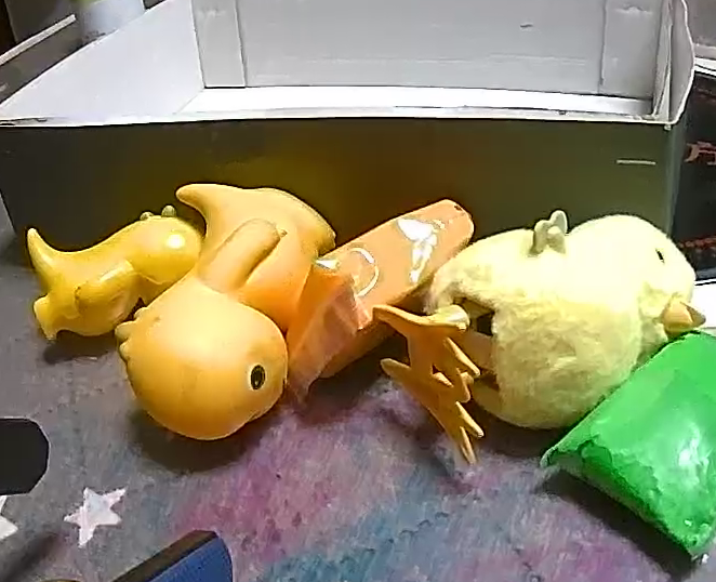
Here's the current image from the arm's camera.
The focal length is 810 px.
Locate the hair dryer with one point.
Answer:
This photo doesn't show any hair dryer.
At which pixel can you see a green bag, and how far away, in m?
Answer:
(685, 439), 0.19 metres
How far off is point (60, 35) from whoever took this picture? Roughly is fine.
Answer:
0.76 metres
